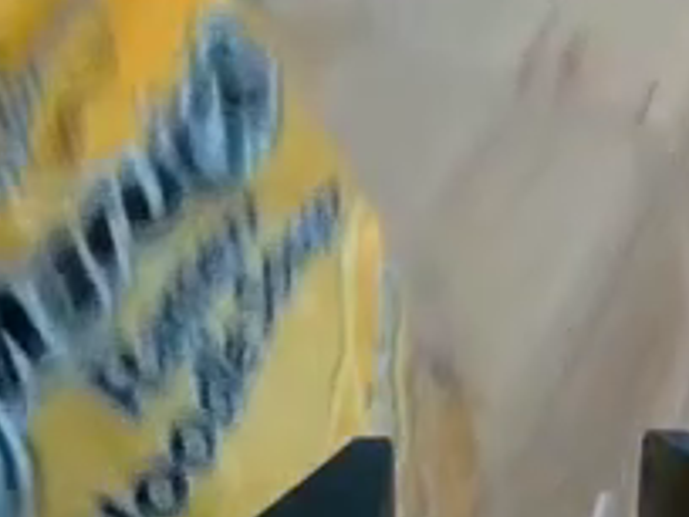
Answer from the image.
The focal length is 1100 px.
In this photo, does the surface at (8, 363) lie less than 20 centimetres from the point the shot was taken from? Yes
Please give distance of the surface at (339, 38) from the surface at (538, 454). Use cm. 11.8
Depth reading at the surface at (339, 38)? Use cm. 28.4
how far is the surface at (8, 363) from the surface at (555, 143) in real life
Use cm. 19.6
